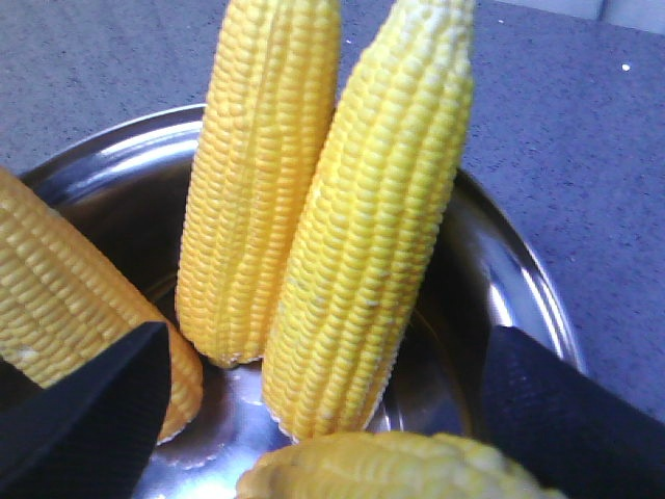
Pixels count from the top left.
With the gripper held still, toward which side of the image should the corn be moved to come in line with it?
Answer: Right
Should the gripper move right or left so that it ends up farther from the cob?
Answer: Left
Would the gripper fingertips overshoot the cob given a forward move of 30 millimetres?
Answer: No
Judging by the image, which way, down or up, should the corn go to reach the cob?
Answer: Up
